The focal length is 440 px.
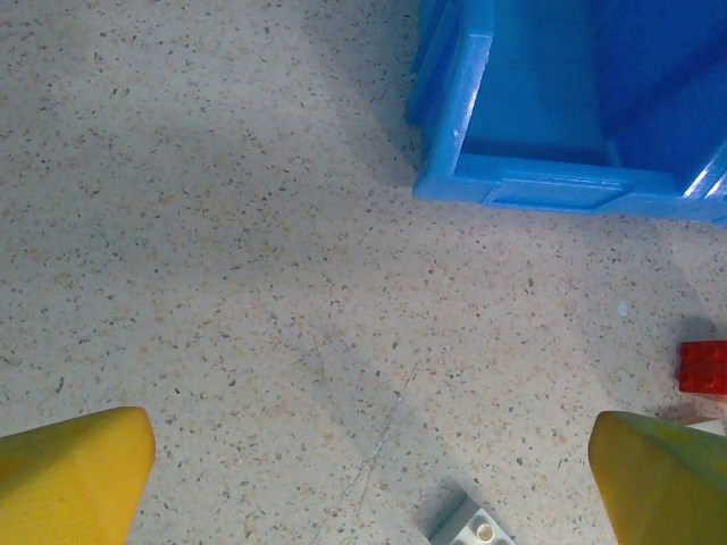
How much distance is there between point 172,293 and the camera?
0.794 feet

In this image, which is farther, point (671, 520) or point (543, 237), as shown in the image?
point (543, 237)

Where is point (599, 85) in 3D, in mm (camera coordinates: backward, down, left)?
(-307, -131, -165)

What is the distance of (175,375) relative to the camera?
0.766ft

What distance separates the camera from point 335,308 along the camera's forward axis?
0.253m

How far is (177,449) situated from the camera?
22.6cm

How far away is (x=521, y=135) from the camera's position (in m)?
0.291

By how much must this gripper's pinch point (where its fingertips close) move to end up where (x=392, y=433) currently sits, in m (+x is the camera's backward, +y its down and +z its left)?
(-0.150, 0.055, -0.015)

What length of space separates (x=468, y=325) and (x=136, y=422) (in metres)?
0.206

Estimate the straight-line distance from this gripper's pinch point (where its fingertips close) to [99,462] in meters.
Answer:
0.050

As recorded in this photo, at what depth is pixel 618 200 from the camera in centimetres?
24.2

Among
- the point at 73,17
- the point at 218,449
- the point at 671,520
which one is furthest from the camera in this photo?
the point at 73,17

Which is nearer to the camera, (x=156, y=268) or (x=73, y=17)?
(x=156, y=268)

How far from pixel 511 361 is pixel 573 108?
0.179 meters

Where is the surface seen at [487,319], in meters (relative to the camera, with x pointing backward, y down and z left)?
(-0.265, 0.029, -0.075)

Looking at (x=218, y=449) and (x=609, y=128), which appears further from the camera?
(x=609, y=128)

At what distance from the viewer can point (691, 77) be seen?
236 millimetres

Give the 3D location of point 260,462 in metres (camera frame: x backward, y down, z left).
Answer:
(-0.231, 0.100, 0.054)

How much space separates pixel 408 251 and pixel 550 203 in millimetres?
85

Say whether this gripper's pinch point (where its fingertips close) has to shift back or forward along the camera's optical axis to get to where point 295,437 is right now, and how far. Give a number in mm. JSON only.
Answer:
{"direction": "forward", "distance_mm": 143}

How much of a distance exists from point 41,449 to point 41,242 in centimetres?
21.2

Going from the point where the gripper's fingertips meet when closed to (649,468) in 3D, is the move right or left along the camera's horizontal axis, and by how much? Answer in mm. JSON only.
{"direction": "right", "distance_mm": 47}

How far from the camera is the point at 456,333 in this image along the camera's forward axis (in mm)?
260

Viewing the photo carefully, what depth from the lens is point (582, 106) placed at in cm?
30.3

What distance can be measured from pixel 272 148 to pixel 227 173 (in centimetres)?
3.1

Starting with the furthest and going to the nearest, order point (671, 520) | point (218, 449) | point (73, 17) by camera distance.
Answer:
point (73, 17), point (218, 449), point (671, 520)

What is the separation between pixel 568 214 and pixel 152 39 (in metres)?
0.286
